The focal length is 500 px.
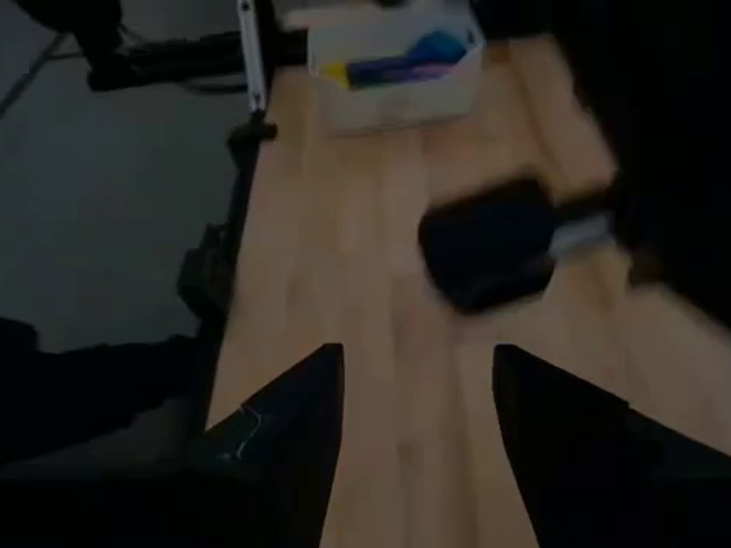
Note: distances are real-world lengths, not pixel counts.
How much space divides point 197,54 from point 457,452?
0.691 metres

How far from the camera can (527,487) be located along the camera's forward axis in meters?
0.088

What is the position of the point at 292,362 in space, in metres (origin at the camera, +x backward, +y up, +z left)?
(-0.414, -0.073, 0.060)

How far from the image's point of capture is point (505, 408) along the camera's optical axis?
0.318ft

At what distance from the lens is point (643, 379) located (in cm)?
36.4

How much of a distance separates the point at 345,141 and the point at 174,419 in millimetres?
363

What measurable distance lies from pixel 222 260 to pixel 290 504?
1.329 feet

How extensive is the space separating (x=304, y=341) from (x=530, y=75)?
46.1cm

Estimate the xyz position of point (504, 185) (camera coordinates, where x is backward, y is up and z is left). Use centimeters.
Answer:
(-14.6, 2.6, -4.1)

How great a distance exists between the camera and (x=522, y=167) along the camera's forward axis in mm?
527

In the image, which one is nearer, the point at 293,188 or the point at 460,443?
the point at 460,443

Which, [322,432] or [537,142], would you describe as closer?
[322,432]

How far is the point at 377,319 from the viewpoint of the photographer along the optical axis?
42.9 cm

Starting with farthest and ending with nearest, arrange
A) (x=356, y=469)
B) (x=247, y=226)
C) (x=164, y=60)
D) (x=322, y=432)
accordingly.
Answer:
(x=164, y=60)
(x=247, y=226)
(x=356, y=469)
(x=322, y=432)

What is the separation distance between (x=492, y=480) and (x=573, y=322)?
14.6 cm

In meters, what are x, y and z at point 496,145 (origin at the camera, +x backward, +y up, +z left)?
(-0.555, 0.144, -0.148)

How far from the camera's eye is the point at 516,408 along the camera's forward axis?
0.299 feet

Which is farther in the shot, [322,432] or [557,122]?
[557,122]

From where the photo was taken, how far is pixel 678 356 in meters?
0.371

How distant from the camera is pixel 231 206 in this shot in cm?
54.8

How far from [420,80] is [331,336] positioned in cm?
33.9

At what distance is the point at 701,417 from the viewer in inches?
13.42

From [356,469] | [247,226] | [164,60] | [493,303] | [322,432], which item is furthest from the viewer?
[164,60]
